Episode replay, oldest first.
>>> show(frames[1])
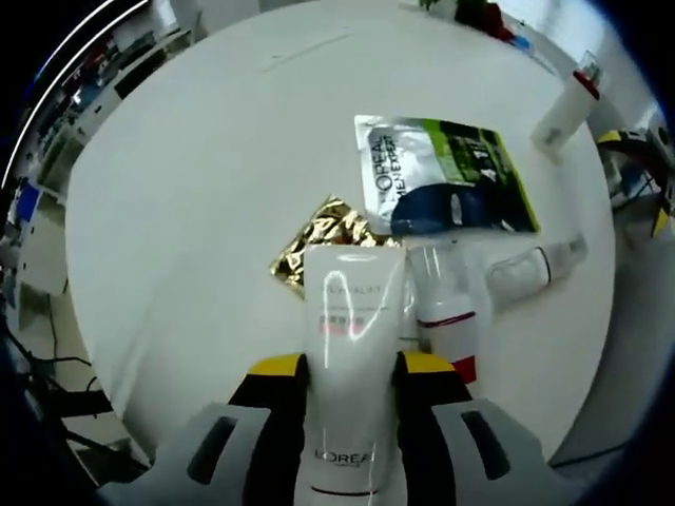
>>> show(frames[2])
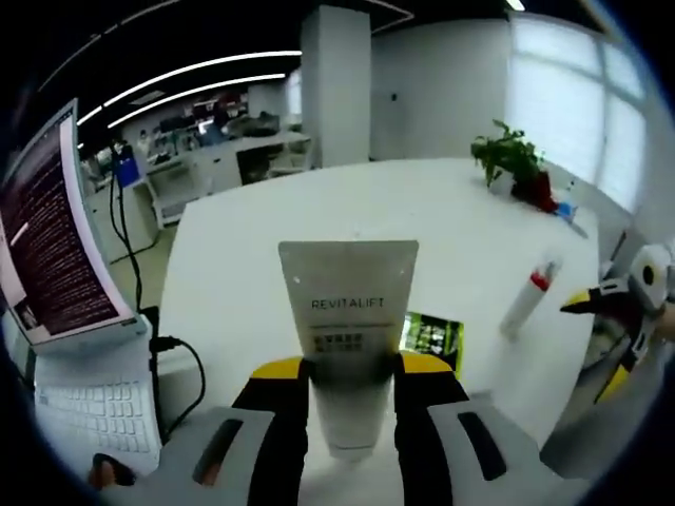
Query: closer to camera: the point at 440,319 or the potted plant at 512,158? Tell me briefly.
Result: The point at 440,319 is nearer.
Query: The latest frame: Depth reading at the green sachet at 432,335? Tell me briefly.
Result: 31.9 centimetres, roughly.
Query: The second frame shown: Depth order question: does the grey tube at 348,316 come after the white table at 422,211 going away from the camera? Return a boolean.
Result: False
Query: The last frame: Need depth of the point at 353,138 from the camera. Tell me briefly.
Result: Roughly 276.5 centimetres.
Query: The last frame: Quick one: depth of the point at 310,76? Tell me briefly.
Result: The point at 310,76 sits about 222.5 centimetres away.
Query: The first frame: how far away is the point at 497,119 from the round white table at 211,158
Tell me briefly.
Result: The distance is about 32.6 centimetres.
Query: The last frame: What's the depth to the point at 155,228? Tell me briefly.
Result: 176.2 centimetres, roughly.
